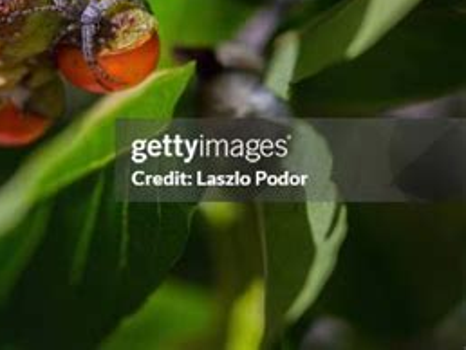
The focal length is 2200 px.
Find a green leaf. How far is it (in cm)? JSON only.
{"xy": [300, 239], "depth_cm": 26.3}
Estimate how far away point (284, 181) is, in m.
0.271
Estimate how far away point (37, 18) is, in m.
0.256
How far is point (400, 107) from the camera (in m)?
0.301
